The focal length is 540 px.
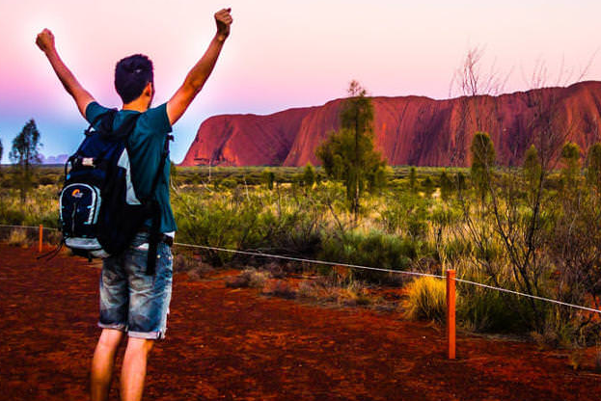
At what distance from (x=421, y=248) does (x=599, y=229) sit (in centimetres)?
412

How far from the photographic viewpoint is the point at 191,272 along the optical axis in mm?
9072

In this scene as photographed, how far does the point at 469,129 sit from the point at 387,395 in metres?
3.13

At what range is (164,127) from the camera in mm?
2395

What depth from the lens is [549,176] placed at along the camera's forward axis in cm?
541

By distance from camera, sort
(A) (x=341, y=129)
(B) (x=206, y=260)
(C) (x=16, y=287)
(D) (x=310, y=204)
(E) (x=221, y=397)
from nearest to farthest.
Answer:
(E) (x=221, y=397) → (C) (x=16, y=287) → (B) (x=206, y=260) → (D) (x=310, y=204) → (A) (x=341, y=129)

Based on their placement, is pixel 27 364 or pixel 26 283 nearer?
pixel 27 364

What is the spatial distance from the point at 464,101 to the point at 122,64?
161 inches

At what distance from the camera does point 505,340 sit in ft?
17.8

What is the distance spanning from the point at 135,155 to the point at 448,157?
13.8 ft

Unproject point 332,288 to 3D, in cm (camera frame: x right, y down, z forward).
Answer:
(45, 126, 772)

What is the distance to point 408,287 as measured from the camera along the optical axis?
7.34 meters

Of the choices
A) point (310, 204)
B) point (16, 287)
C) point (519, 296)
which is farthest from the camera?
point (310, 204)

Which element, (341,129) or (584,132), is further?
(341,129)

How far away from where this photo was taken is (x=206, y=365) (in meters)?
4.61

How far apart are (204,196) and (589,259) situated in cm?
811

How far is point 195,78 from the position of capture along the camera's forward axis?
2378 mm

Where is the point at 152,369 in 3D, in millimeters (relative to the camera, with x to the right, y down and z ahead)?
(-1215, 1394, 4472)

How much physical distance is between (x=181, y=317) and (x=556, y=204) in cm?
444

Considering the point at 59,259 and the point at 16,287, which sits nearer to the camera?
the point at 16,287

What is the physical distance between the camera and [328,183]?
13.6 meters

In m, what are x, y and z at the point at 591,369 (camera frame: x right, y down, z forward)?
(2.40, 1.40, 4.47)

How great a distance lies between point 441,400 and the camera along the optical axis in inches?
150
